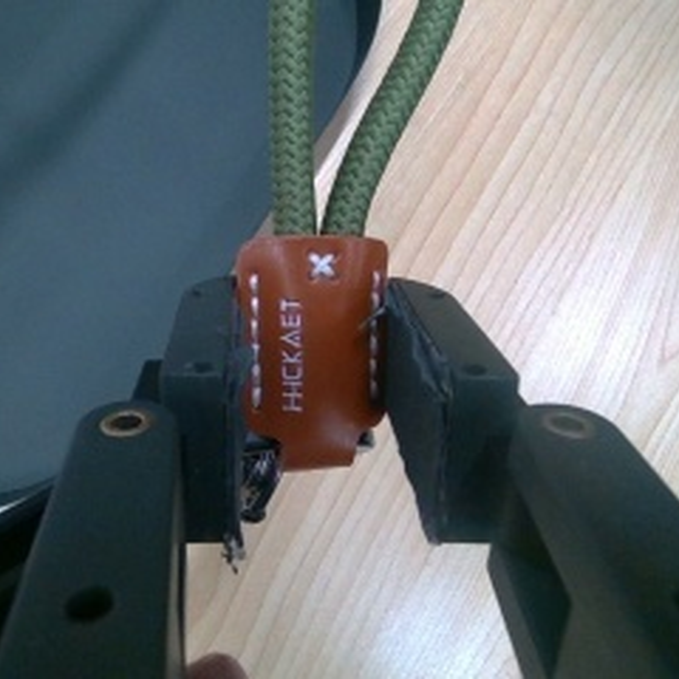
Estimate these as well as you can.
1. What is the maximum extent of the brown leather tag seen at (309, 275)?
I'd put the brown leather tag seen at (309, 275) at 3.9 centimetres.
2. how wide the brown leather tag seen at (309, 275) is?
Around 2.1 centimetres across.
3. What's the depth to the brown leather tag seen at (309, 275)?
Around 9.8 centimetres.
